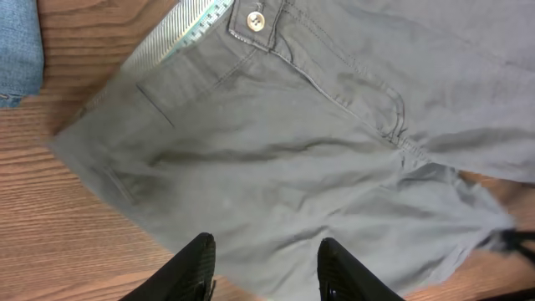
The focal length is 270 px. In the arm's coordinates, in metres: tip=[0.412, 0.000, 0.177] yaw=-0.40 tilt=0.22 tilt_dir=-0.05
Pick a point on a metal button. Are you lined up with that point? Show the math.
Metal button: at (255, 17)
Where the gripper would land: (227, 116)
Gap right in the picture ≈ 0.027 m
Gap up in the picture ≈ 0.087 m
Picture right, in the arm's axes = (cos(yaw), sin(yaw)) = (cos(-0.40), sin(-0.40)) = (0.921, -0.389)
Picture up, in the arm's axes = (-sin(yaw), cos(yaw)) = (0.389, 0.921)
Move = gap right × picture right + gap up × picture up = 0.027 × (0.921, -0.389) + 0.087 × (0.389, 0.921) = (0.059, 0.070) m
New position = tip + move = (0.412, 0.000) + (0.059, 0.070) = (0.471, 0.070) m
Length of the move = √(0.059² + 0.070²) = 0.092 m
Lined up (within 0.02 m)? 0.092 ≥ 0.02, so no
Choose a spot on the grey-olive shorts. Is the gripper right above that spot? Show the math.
Grey-olive shorts: at (292, 138)
Where the gripper would land: (227, 116)
Gap right in the picture ≈ 0.067 m
Gap up in the picture ≈ -0.027 m
Picture right, in the arm's axes = (cos(yaw), sin(yaw)) = (cos(-0.40), sin(-0.40)) = (0.921, -0.389)
Picture up, in the arm's axes = (-sin(yaw), cos(yaw)) = (0.389, 0.921)
Move = gap right × picture right + gap up × picture up = 0.067 × (0.921, -0.389) + (-0.027) × (0.389, 0.921) = (0.051, -0.051) m
New position = tip + move = (0.412, 0.000) + (0.051, -0.051) = (0.463, -0.051) m
Length of the move = √(0.051² + (-0.051)²) = 0.072 m
Lined up (within 0.02 m)? 0.072 ≥ 0.02, so no
